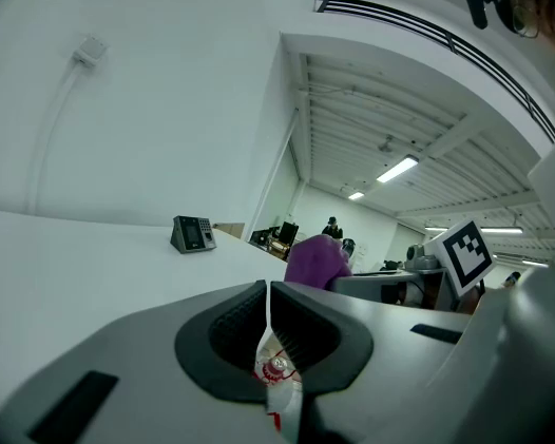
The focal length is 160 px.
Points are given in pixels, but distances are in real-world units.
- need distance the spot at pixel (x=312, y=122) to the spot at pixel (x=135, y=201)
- 9 feet.
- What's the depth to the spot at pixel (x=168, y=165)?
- 2 feet.
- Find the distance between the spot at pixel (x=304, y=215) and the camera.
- 15 feet.
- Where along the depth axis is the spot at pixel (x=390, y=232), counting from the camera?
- 14 feet.
